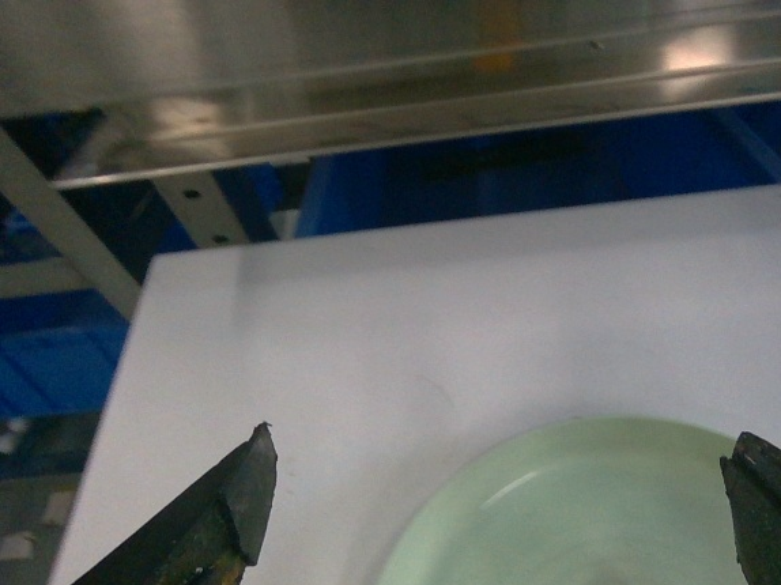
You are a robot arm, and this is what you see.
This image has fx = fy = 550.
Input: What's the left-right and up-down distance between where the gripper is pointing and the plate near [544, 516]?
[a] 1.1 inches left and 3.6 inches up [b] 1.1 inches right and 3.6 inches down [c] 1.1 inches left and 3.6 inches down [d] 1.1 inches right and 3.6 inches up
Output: b
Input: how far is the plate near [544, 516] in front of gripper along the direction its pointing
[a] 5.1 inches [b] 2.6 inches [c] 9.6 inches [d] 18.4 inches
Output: b
